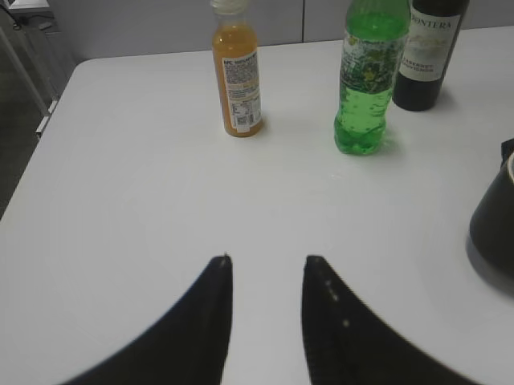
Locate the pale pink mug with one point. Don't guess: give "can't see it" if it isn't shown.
can't see it
How far is the fingertip position from the sprite? Don't guess: give "can't see it" if it isn't shown.
0.338 metres.
Up or down, in the image from the gripper's camera, to point the fingers at the juice bottle @ [238, 72]? Don't guess: give "can't see it" if it isn't shown.
Up.
